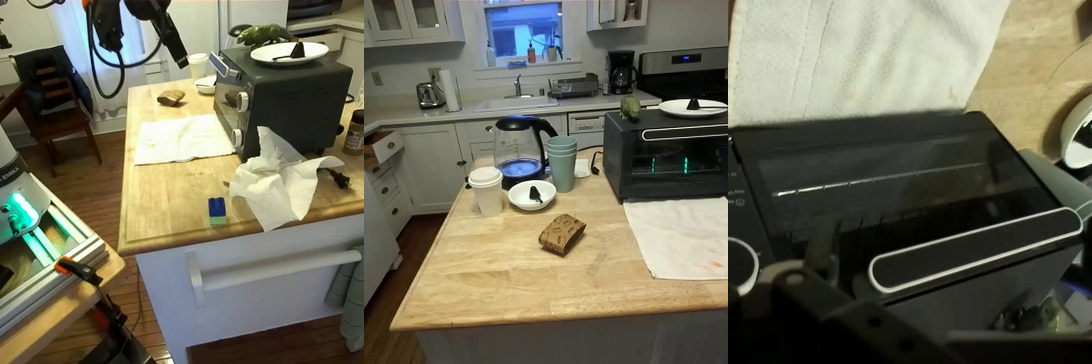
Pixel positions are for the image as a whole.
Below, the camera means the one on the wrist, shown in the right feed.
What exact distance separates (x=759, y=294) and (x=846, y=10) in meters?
0.310

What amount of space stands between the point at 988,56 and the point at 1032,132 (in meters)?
0.187

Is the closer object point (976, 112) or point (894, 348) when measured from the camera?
point (894, 348)

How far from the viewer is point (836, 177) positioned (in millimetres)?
394

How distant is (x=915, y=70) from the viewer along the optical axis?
45.7 cm

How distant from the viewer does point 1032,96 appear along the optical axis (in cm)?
59.7

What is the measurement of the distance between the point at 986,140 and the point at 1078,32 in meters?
0.179

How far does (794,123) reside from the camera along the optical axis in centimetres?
42.3

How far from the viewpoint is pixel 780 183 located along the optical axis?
36.5cm

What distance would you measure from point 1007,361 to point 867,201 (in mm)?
307

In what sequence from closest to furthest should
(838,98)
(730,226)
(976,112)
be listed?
(730,226), (838,98), (976,112)

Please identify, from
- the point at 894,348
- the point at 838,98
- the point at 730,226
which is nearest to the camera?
the point at 894,348

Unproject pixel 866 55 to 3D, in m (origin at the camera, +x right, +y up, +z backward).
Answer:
(-0.040, 0.115, -0.414)

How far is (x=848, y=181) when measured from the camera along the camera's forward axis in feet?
1.304

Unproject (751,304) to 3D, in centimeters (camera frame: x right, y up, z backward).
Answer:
(-3.9, -3.0, -10.9)

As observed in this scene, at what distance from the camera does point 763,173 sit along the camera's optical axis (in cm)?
36.5

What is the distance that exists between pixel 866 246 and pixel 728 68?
0.179 m

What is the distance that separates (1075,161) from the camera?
27.94 inches

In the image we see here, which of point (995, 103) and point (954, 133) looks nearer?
point (954, 133)

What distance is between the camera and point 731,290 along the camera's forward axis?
10.6 cm

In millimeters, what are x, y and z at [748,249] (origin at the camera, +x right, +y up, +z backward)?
(-108, -45, -300)

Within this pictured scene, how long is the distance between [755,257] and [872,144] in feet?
0.583

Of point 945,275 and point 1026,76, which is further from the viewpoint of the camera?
point 1026,76
